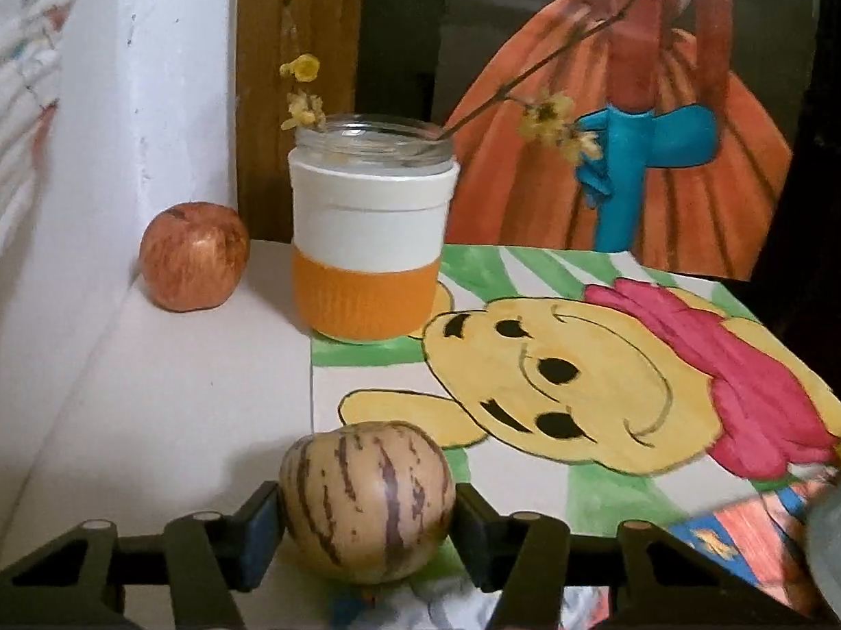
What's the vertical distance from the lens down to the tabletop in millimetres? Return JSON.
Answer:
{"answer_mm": 145}
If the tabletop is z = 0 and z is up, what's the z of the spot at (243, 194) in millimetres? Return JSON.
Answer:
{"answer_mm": 46}
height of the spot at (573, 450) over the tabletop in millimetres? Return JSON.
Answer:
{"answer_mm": 0}
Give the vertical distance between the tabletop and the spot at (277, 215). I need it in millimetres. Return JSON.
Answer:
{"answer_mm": 32}
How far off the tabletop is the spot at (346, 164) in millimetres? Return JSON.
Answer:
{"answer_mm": 93}
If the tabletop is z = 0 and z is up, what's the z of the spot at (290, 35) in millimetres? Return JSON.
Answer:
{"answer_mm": 153}
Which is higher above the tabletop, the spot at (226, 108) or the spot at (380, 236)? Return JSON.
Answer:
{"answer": "spot at (226, 108)"}
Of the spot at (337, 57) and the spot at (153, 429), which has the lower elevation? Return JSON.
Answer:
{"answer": "spot at (153, 429)"}
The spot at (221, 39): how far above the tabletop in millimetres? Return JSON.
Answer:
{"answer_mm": 151}
